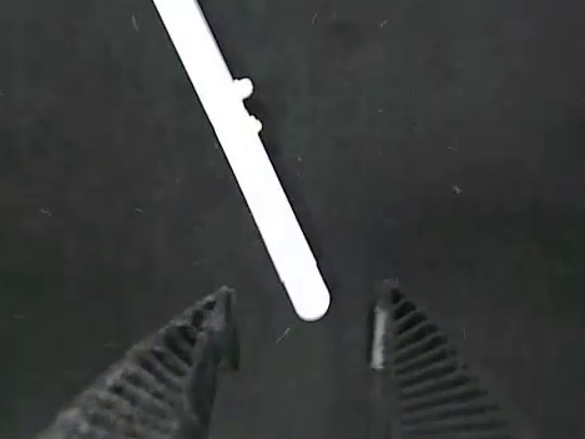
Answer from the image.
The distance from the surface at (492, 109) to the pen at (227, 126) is eighty-nine millimetres.
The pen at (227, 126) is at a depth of one hundred eighty-seven millimetres.
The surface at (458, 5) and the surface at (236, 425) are one hundred fifty-nine millimetres apart.
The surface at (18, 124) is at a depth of one hundred eighty-six millimetres.
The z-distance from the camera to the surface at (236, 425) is one hundred ninety millimetres.
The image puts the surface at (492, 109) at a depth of one hundred ninety-three millimetres.
